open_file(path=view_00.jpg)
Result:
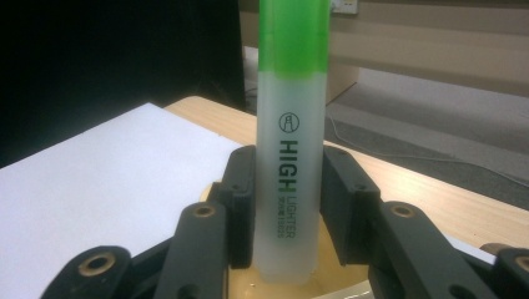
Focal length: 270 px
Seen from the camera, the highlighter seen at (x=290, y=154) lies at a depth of 9 centimetres.
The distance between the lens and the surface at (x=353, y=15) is 129 centimetres.
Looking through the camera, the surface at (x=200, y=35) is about 86 centimetres away.
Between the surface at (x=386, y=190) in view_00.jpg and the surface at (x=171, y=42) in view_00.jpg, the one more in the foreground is the surface at (x=386, y=190) in view_00.jpg.
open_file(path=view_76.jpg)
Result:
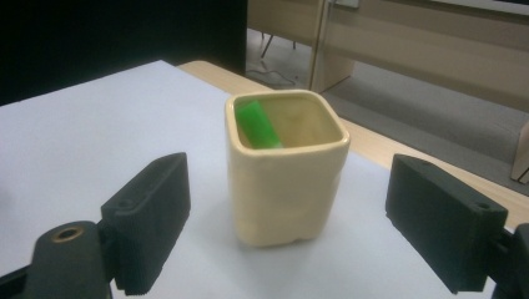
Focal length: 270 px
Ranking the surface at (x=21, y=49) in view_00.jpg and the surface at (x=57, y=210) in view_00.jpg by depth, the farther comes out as the surface at (x=21, y=49) in view_00.jpg.
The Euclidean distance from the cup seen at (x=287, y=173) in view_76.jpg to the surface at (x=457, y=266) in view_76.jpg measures 12 centimetres.
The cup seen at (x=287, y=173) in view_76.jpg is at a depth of 18 centimetres.
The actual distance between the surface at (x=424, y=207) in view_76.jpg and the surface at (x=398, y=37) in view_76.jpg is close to 147 centimetres.
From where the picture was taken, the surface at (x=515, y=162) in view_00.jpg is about 128 centimetres away.
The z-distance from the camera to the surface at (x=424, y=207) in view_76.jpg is 8 centimetres.
